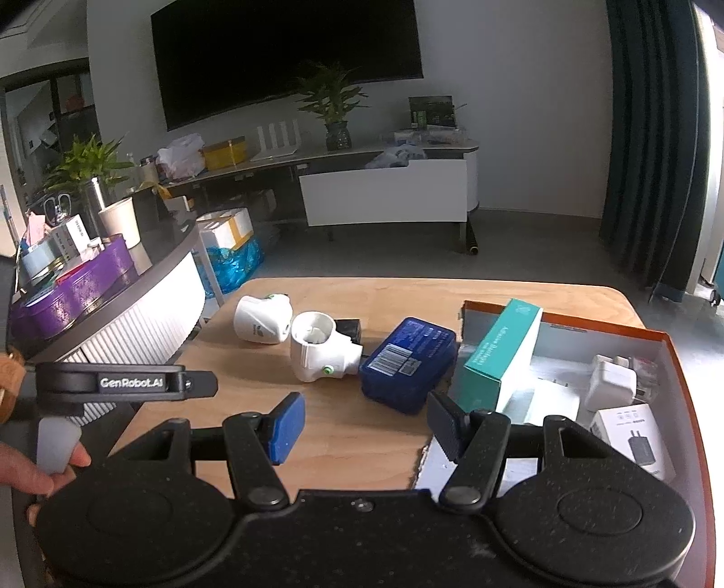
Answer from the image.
Input: Is the camera more than 0.1 metres away from the teal carton near (502,350)? (yes/no)
Output: Yes
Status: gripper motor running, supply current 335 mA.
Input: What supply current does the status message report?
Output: The reported supply current is 335 mA.
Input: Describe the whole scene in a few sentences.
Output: A black gripper reaches toward a wooden table that holds white plastic fittings, a dark blue package and an open box with smaller boxes and white chargers inside. A second gripper arm and part of a person's hand are at the left. Behind the table are desks with plants and clutter, a large black screen on the wall and a dark curtain.
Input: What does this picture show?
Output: It shows a gripper's view of a wooden table with assorted small items and an open box, in a room with desks and plants.
Input: How far is the spot at (416,457) from me, looking through this camera? A rough figure will do.
Output: Approximately 0.24 metres
Input: In terms of distance to the camera, which is greater: the blue case near (407,364) or the spot at (221,139)?
Output: The spot at (221,139)
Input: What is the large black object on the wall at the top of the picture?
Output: A large flat screen
Input: Estimate depth: the spot at (516,63). A rough figure will do.
Output: Approximately 1.00 metres
